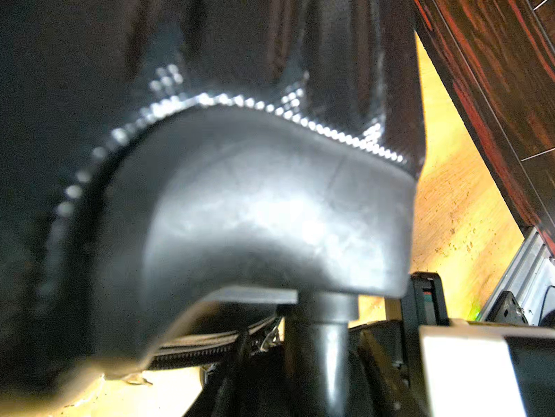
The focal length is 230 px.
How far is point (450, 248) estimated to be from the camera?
36.4cm

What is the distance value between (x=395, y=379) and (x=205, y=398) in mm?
51

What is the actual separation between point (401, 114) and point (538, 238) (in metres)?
0.67

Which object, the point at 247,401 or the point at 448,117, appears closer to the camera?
the point at 247,401

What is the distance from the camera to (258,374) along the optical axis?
7.1cm

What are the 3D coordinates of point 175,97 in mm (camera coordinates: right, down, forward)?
(-20, -21, 48)

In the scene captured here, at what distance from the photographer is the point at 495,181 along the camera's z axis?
0.48 meters

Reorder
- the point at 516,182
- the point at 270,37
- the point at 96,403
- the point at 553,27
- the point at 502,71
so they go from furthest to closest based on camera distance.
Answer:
the point at 516,182
the point at 502,71
the point at 553,27
the point at 96,403
the point at 270,37

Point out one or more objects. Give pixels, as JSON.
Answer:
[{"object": "wheel stem", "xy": [321, 346]}, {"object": "grey wheel housing", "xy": [264, 223]}]

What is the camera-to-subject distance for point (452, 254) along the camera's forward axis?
36.2cm

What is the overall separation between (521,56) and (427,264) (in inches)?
16.07

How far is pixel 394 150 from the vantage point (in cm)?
5.9

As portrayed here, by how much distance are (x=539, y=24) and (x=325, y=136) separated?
595 millimetres

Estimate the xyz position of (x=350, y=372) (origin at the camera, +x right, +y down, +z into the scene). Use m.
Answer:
(0.023, 0.047, 0.070)

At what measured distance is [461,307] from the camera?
0.34m

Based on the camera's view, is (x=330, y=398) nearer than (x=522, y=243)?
Yes

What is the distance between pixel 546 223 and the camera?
45.1 cm

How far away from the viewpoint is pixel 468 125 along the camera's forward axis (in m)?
0.48
